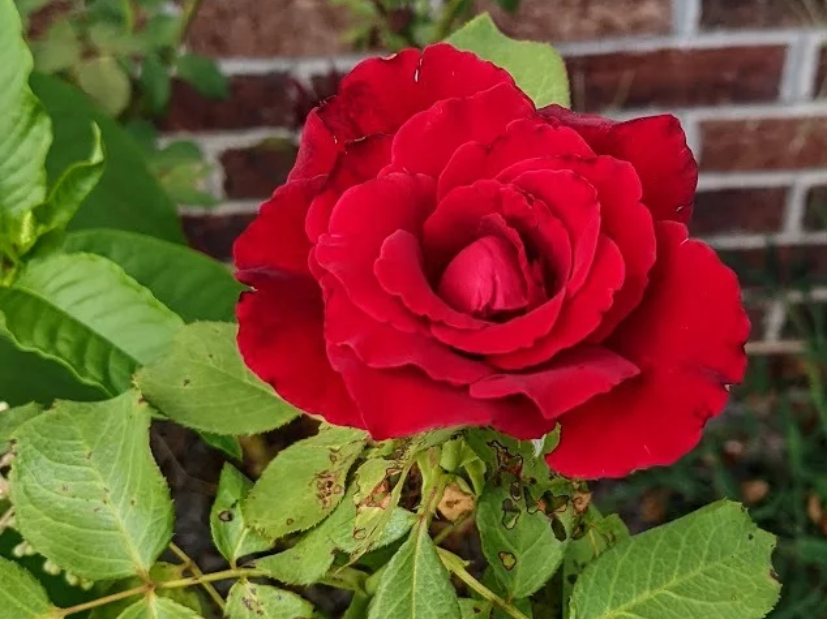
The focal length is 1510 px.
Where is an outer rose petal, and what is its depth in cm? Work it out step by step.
Position in the image: (668, 365)
Edges: (600, 477), (718, 261)
Apparent size = √((718 - 600)² + (477 - 261)²) = 246 px
Physical size ≈ 4.8 cm
Distance from the camera = focal length × physical size / apparent size = 1510 × 4.8 / 246 = 29.5 cm
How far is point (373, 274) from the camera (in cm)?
28.6
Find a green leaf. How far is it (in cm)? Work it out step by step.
Position in the image: (91, 489)
Edges: (65, 403), (119, 576)
Apparent size = √((119 - 65)² + (576 - 403)²) = 181 px
Physical size ≈ 4.2 cm
Distance from the camera = focal length × physical size / apparent size = 1510 × 4.2 / 181 = 35.0 cm
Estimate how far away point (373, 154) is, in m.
0.30
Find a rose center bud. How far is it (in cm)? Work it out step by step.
Position in the image: (484, 279)
Edges: (438, 287), (522, 274)
Apparent size = √((522 - 438)² + (287 - 274)²) = 85 px
Physical size ≈ 1.7 cm
Distance from the camera = focal length × physical size / apparent size = 1510 × 1.7 / 85 = 30.2 cm
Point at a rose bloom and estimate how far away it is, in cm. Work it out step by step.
Position in the image: (489, 271)
Edges: (266, 205), (744, 353)
Apparent size = √((744 - 266)² + (353 - 205)²) = 500 px
Physical size ≈ 9.8 cm
Distance from the camera = focal length × physical size / apparent size = 1510 × 9.8 / 500 = 29.6 cm
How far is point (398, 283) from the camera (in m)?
0.28
